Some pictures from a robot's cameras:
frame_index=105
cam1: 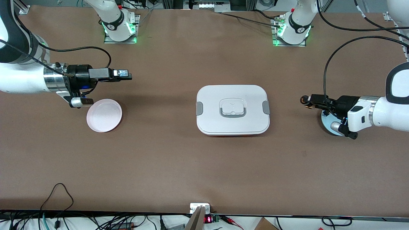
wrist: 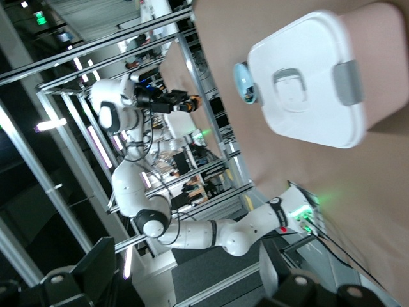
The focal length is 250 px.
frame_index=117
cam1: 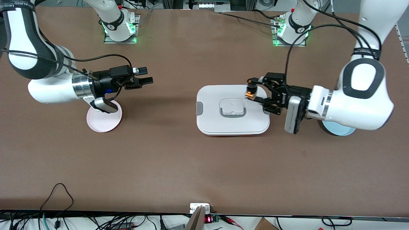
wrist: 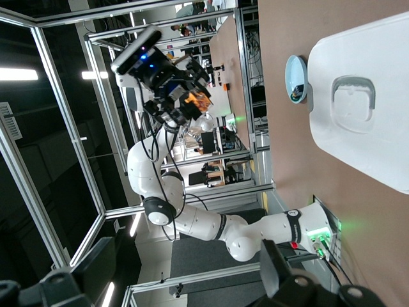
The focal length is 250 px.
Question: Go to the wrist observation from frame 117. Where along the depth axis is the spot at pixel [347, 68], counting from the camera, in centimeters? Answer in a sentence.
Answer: Looking through the camera, the spot at pixel [347, 68] is about 41.8 cm away.

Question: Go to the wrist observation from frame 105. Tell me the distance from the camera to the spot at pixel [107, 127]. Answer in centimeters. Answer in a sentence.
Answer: Seen from the camera, the spot at pixel [107, 127] lies at a depth of 72.0 cm.

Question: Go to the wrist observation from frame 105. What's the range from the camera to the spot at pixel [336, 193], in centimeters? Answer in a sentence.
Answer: The camera is separated from the spot at pixel [336, 193] by 80.1 cm.

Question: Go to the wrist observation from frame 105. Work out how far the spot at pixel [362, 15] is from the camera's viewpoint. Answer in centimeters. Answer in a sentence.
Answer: The estimated depth of the spot at pixel [362, 15] from the camera is 37.7 cm.

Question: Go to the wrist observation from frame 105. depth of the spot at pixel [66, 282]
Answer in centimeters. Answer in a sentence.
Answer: The spot at pixel [66, 282] is at a depth of 10.4 cm.

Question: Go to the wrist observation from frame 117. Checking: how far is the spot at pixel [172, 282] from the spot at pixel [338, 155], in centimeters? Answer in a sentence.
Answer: From the spot at pixel [172, 282] to the spot at pixel [338, 155] it is 172.4 cm.

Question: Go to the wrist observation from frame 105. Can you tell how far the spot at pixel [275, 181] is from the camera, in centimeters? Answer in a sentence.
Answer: The spot at pixel [275, 181] has a depth from the camera of 128.9 cm.

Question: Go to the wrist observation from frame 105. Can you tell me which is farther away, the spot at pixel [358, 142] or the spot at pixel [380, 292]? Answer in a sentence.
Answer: Given the spot at pixel [358, 142] and the spot at pixel [380, 292], the farther one from the lens is the spot at pixel [380, 292].

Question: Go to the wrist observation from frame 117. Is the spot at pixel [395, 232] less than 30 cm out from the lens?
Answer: no

